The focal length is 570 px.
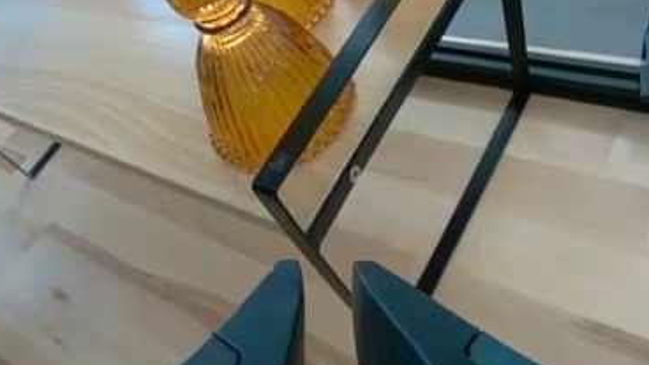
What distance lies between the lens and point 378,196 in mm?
396

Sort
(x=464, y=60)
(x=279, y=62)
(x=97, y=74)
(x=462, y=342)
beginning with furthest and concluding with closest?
(x=464, y=60)
(x=97, y=74)
(x=279, y=62)
(x=462, y=342)

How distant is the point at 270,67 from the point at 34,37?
244 millimetres

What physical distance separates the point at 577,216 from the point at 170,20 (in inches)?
10.44

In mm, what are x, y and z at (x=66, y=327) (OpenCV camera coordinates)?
(-197, 110, 420)

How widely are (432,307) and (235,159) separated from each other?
0.173 m

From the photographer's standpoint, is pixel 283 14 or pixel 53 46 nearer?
pixel 283 14

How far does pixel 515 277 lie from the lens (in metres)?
0.335

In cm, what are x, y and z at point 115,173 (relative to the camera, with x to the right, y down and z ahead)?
(-18.7, -0.8, 50.0)

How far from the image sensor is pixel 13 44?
386 millimetres

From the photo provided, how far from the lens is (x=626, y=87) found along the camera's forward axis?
14.39 inches

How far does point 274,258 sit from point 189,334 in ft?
0.253

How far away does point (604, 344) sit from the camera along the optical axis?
0.301m

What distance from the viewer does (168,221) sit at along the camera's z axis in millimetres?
446

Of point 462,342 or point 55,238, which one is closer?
point 462,342

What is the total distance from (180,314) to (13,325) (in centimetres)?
15.6

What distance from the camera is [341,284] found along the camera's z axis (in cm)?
25.4

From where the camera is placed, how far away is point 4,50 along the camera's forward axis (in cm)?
38.7

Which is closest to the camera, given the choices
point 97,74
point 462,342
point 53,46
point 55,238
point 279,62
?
point 462,342

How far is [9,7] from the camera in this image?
1.382 feet

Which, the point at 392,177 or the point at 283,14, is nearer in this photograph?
the point at 283,14

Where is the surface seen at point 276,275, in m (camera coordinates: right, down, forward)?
(-0.009, 0.016, 0.098)

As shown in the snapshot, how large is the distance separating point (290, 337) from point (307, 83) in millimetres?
169
